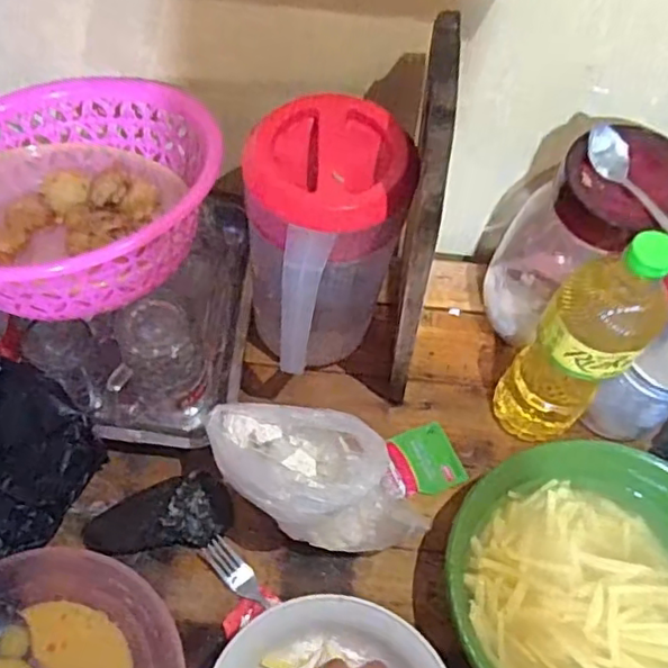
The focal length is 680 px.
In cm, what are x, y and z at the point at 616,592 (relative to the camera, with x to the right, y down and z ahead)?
(23.3, 21.5, 55.9)

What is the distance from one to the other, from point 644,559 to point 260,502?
33.2cm

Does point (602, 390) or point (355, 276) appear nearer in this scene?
point (355, 276)

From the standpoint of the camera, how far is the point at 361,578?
1.908 ft

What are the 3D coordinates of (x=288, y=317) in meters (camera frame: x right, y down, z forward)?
(-0.036, -0.010, 0.515)

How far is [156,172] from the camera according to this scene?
0.648m

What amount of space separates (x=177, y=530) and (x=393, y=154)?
349mm

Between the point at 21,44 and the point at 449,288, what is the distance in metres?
0.480

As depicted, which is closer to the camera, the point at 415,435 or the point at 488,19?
the point at 488,19

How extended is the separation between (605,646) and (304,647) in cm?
24.1

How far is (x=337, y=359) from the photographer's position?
2.202ft

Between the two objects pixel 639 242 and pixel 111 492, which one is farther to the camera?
pixel 111 492

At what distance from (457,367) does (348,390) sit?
116mm

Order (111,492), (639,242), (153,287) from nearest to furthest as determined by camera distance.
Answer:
(639,242)
(153,287)
(111,492)

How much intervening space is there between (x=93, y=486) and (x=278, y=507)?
21.2 centimetres

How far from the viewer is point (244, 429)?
55.8 cm

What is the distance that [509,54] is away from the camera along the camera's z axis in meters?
0.602

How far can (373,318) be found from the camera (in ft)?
2.209

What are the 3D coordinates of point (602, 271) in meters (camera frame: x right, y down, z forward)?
(0.193, -0.042, 0.525)

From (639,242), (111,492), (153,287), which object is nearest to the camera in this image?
(639,242)

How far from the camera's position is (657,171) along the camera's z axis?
0.581m

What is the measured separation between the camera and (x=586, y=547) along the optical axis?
581 mm

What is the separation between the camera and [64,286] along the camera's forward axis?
0.483 m
